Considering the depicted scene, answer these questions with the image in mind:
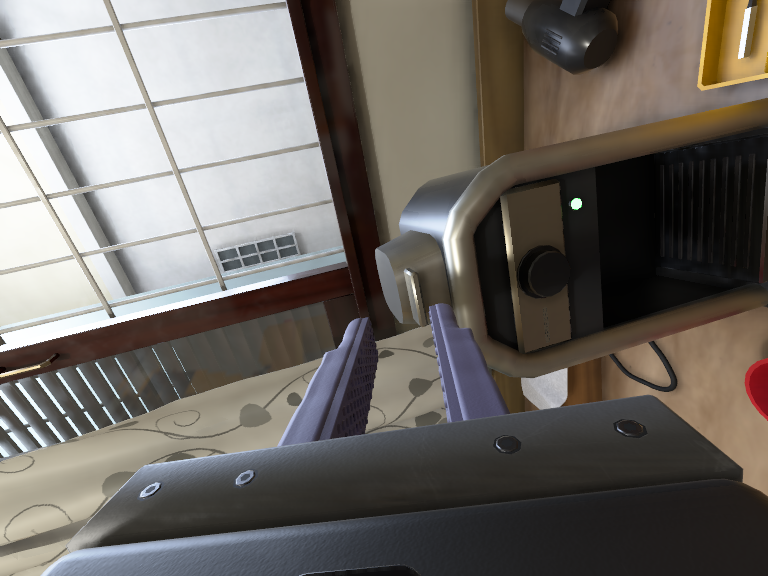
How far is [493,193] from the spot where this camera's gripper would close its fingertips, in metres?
0.11

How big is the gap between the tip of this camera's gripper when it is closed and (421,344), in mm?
443

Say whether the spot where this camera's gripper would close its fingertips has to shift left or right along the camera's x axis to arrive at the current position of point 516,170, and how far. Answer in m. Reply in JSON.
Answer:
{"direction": "right", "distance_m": 0.073}

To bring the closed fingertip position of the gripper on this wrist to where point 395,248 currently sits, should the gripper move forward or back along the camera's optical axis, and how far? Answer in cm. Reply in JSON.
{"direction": "forward", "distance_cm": 9.1}

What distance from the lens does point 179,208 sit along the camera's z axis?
1946mm

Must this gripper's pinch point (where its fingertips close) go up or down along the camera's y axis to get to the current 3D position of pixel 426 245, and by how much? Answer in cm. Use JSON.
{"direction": "up", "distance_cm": 5.5}

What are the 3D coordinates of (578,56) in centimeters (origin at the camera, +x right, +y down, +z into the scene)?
(20.3, -24.1, 36.2)

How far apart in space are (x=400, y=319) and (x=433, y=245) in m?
0.07

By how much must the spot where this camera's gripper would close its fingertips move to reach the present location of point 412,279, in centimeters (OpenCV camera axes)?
(0.9, -2.9, 5.1)

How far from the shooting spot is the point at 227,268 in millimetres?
2115

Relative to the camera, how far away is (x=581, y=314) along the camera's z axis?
0.866 feet

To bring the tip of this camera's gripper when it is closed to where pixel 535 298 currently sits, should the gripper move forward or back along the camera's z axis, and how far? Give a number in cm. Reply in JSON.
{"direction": "forward", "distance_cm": 6.0}

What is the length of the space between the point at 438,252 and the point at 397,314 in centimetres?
6.7

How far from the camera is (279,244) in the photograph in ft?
6.99

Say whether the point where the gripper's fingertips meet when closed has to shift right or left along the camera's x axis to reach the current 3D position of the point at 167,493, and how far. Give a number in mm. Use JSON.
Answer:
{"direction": "left", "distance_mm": 53}

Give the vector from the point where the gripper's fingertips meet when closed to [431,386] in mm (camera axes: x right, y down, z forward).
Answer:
(75, 154, 441)

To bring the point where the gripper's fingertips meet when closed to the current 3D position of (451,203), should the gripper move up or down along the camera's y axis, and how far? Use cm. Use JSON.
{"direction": "up", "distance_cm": 8.4}

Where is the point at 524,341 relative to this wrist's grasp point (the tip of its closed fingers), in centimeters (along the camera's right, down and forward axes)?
(9.2, 1.5, 6.8)

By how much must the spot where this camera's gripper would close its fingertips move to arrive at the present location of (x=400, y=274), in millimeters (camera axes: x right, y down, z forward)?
(2, -33, 74)

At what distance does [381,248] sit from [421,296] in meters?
0.08
